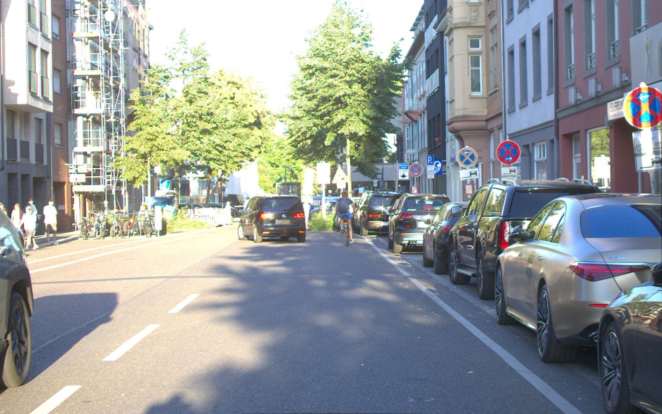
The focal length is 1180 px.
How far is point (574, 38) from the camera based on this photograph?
1247 inches

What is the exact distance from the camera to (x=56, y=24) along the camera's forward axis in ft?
178

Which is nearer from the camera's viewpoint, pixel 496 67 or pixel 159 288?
pixel 159 288

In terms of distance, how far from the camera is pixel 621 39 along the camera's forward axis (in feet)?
87.9

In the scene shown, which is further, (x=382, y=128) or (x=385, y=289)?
(x=382, y=128)

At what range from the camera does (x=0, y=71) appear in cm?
4837

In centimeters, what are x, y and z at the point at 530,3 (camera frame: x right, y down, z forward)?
(660, -645, 3861)

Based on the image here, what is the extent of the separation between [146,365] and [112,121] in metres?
56.7

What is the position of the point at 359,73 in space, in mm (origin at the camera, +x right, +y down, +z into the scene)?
(1492, -6211, 57165)

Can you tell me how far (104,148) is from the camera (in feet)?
205

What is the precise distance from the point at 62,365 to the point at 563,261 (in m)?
4.52

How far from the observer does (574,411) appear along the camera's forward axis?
8192 millimetres

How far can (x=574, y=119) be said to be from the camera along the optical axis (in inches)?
1246

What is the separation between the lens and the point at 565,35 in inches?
1274

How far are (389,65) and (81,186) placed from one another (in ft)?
62.6

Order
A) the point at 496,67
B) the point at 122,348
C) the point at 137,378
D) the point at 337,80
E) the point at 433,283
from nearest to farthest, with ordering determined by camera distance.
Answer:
the point at 137,378 < the point at 122,348 < the point at 433,283 < the point at 496,67 < the point at 337,80

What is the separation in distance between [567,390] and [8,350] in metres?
4.21

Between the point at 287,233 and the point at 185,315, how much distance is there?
25089mm

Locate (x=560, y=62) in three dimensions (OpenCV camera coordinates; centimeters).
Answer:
(664, -399, 3390)

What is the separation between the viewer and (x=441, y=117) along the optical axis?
221ft

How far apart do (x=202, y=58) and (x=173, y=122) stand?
10.8 m

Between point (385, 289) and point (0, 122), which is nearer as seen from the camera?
point (385, 289)

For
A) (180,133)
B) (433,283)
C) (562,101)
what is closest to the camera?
(433,283)
